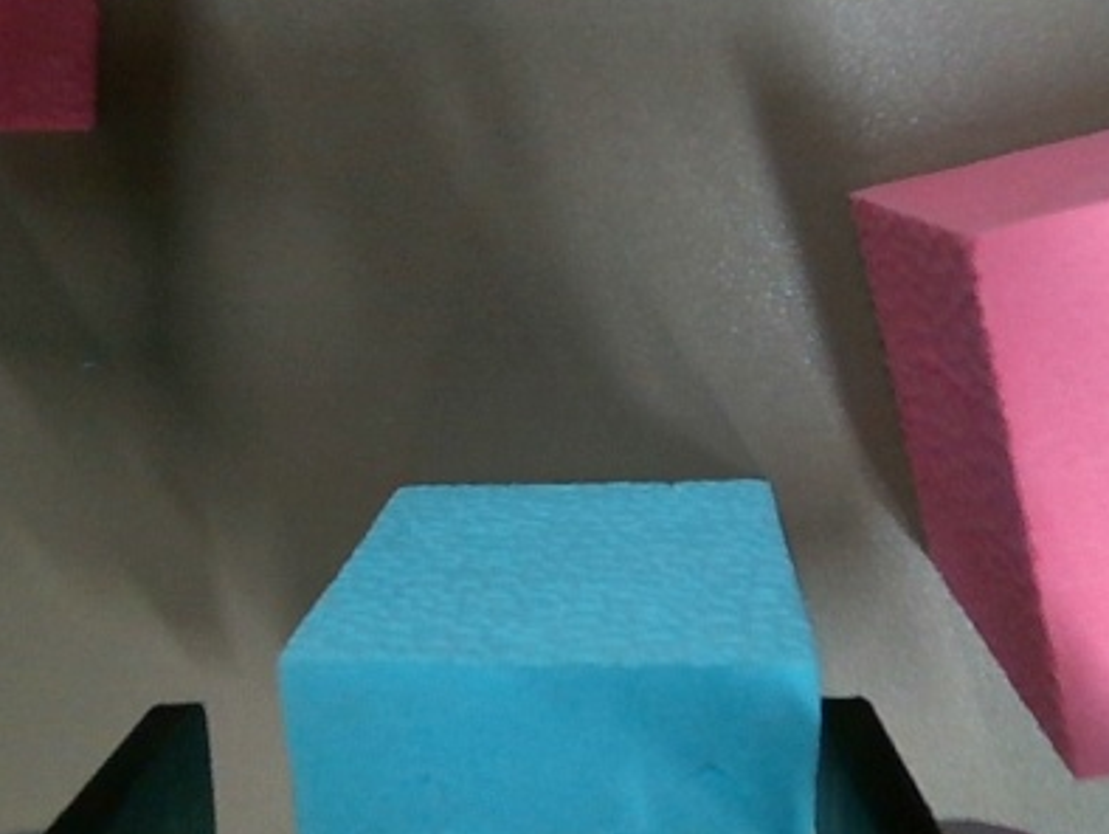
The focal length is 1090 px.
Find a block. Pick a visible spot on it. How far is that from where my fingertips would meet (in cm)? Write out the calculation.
Where the fingertips would meet: at (514, 720), depth: about 16.4 cm
Block: at (553, 686), depth: about 11.2 cm
Forward = object depth - fingertip depth = 11.2 - 16.4 = -5.2 cm
Right of the fingertips: about 0.7 cm
Down from the fingertips: about -2.2 cm
Total distance = sqrt(forward^2 + right^2 + down^2) = sqrt((-5.2)^2 + 0.7^2 + (-2.2)^2) = 5.7 cm
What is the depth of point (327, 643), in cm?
11.8
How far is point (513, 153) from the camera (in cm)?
15.9
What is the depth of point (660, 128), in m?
0.16
